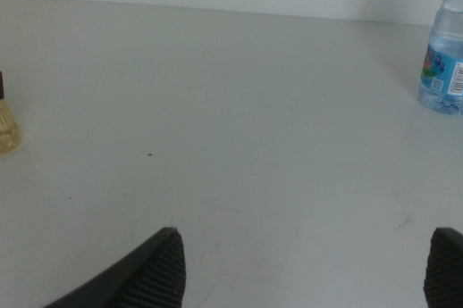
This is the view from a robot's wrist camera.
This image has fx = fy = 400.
- How much lateral travel brings the tool tip in line with the yellow tea bottle (inches)?
- Best guess: 9.8 inches left.
- Give the along-axis distance from the fingertip plane to the yellow tea bottle. (in inches)
- It's 9.2 inches.
